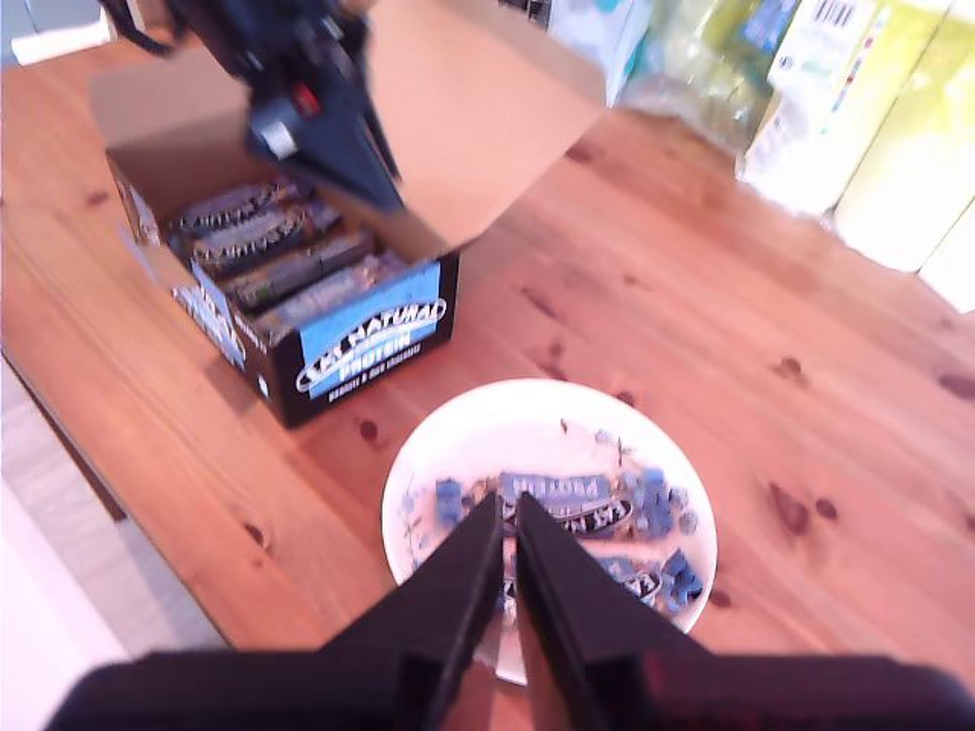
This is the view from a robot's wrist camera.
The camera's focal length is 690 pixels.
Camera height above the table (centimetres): 39
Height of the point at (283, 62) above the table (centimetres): 24
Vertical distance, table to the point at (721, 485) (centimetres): 0
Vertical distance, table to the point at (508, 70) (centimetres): 15
